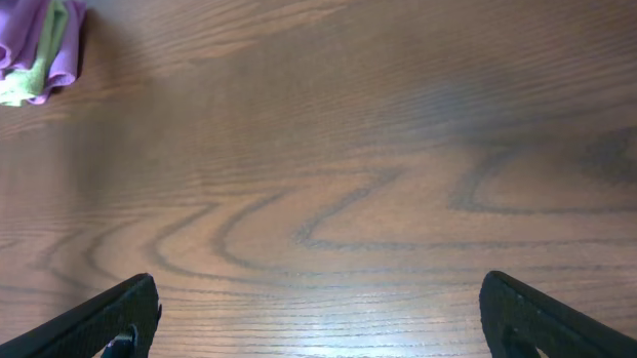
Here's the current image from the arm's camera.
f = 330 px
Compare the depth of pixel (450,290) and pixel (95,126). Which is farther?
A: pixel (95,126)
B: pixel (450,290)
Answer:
A
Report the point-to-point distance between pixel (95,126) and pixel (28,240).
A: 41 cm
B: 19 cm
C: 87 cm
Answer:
B
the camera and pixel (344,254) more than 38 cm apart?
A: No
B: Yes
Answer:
A
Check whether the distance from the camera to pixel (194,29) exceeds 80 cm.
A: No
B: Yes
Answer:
A
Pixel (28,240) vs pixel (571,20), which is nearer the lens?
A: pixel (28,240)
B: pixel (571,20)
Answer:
B
